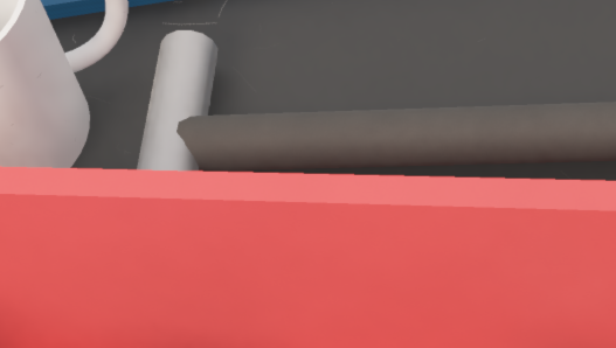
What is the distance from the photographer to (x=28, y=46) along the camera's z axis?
60.4 centimetres

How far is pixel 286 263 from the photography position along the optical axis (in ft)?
1.684

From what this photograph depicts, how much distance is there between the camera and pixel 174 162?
2.034 ft

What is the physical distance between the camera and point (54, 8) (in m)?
0.709

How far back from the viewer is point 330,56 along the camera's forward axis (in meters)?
0.674

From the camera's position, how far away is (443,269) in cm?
50.1

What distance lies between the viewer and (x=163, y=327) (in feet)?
1.860
